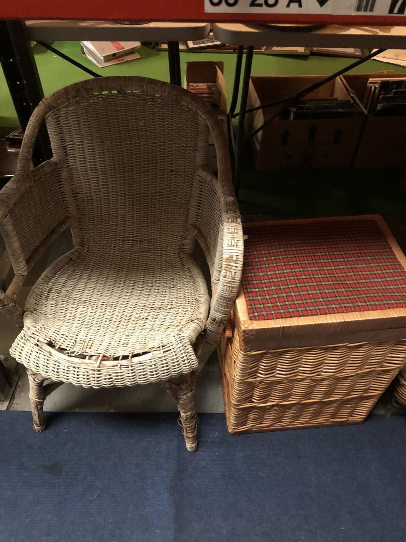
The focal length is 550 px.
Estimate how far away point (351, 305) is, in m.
1.271
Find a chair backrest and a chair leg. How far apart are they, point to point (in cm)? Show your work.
Chair backrest: at (129, 160), depth: about 146.4 cm
Chair leg: at (188, 410), depth: about 144.5 cm
Gap in the image plane: about 67.2 cm
Depth gap = 146.4 - 144.5 = 1.9 cm
Straight-line distance = sqrt(gap in the image plane^2 + depth gap^2) = sqrt(67.2^2 + 1.9^2) = 67.2 cm
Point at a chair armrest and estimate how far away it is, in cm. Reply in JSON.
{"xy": [218, 246], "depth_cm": 129.4}
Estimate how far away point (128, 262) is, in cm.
154.9
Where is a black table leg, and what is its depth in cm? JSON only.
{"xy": [242, 119], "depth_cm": 169.6}
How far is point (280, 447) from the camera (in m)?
1.552
